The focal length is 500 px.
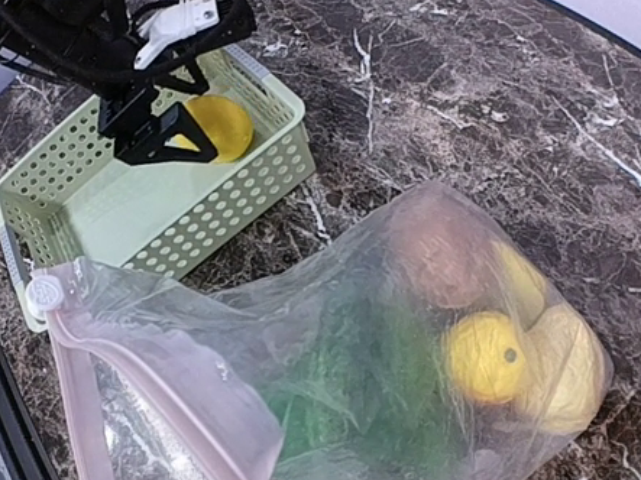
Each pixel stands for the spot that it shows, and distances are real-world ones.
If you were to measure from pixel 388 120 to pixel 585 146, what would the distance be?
18.6 cm

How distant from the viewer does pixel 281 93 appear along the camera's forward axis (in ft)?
1.294

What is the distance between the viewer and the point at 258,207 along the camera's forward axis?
1.399ft

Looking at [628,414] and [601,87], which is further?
[601,87]

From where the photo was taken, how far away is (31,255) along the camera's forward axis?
1.443 feet

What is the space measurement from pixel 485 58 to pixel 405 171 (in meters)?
0.157

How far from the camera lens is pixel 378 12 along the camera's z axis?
52.6 centimetres

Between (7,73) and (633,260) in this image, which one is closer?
(633,260)

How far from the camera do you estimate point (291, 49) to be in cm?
53.3

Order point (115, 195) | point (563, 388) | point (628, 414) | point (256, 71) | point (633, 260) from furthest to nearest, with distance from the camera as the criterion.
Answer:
point (115, 195)
point (256, 71)
point (633, 260)
point (628, 414)
point (563, 388)

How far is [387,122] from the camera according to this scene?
46.0cm

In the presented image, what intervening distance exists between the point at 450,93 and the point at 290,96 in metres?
0.166

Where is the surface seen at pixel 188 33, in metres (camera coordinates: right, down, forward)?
(-0.094, -0.153, 0.335)

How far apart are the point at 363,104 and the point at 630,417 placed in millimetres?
363

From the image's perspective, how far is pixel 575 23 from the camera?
458 millimetres

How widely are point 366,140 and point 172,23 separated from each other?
205 mm

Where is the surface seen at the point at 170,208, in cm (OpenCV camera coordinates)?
(-14.8, -3.1, 47.4)

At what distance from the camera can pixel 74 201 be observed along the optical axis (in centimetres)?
51.0

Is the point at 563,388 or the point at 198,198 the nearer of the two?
the point at 563,388

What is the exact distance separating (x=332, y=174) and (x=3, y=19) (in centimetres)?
30.2

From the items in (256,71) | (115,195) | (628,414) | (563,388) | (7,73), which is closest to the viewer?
(563,388)

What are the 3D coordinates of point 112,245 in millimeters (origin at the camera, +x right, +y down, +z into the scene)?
(-211, 5, 473)

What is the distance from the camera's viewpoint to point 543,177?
398 millimetres
